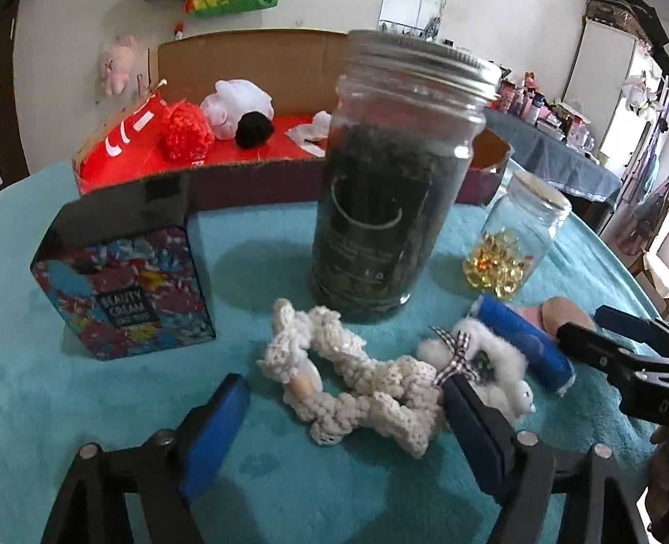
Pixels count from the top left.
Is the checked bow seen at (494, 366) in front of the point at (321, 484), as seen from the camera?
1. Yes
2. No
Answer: 2
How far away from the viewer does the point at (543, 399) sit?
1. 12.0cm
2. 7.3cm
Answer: 1
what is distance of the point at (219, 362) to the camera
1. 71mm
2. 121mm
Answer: 2
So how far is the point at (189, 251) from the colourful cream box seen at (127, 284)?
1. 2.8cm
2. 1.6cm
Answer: 1
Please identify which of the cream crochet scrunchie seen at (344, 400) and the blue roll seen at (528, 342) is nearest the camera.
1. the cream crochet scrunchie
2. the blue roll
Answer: 1
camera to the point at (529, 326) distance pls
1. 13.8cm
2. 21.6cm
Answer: 1
